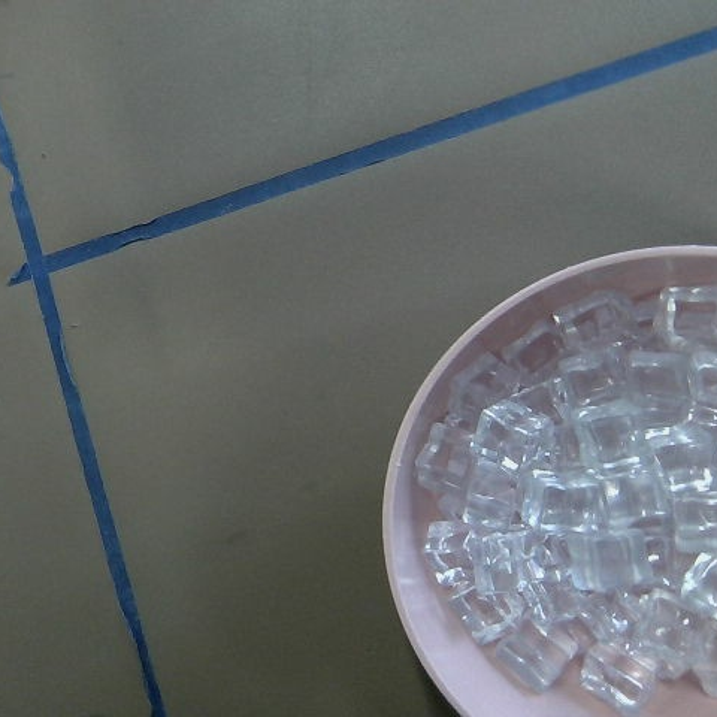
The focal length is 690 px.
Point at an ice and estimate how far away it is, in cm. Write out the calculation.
Position in the image: (537, 650)
Edges: (514, 675), (561, 628)
Apparent size = sqrt((561 - 514)^2 + (675 - 628)^2) = 66 px
Physical size ≈ 2.8 cm
Distance from the camera = focal length * physical size / apparent size = 690 * 2.8 / 66 = 29.3 cm
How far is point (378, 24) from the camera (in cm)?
34.9
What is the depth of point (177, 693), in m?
0.380
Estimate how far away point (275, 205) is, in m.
0.362
